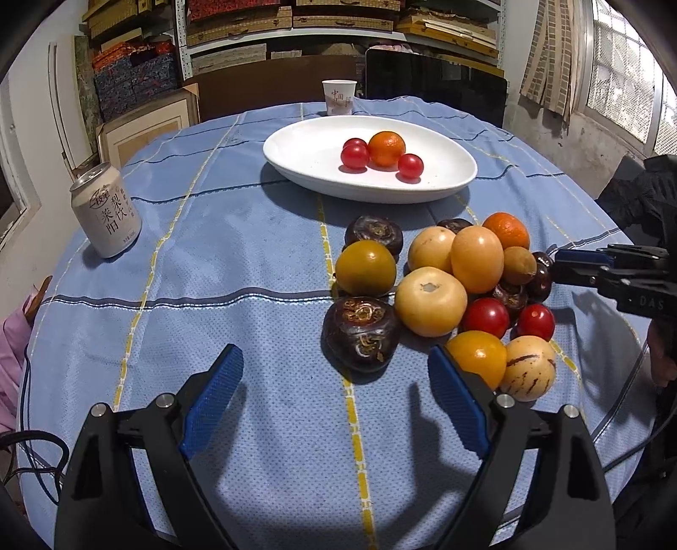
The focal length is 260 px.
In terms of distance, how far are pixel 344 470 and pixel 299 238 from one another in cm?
17.1

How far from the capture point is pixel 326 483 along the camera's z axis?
0.096 metres

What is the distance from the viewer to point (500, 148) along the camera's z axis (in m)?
0.364

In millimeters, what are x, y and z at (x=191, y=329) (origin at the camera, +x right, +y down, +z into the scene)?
(-94, 33, 151)

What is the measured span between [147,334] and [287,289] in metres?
0.109

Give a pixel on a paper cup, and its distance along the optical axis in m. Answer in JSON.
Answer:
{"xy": [339, 97], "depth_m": 0.438}

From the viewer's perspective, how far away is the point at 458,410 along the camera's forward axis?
7.6 cm

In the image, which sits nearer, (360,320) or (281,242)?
(360,320)

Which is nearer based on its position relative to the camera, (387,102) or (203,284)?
(203,284)

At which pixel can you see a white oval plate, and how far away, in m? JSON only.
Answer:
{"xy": [305, 148], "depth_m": 0.311}

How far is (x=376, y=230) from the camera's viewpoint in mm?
187

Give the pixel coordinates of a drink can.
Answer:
(106,212)

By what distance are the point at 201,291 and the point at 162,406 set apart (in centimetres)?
12.1

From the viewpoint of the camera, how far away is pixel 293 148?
302 millimetres

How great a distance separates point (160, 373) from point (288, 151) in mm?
280

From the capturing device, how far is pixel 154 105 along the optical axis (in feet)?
2.810

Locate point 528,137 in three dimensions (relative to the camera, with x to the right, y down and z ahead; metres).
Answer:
(1.259, -0.920, 1.145)

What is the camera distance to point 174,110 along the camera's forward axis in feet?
2.963

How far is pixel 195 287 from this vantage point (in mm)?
175

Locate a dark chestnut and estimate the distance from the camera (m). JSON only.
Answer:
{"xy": [361, 333], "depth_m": 0.129}

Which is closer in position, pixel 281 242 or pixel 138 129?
pixel 281 242
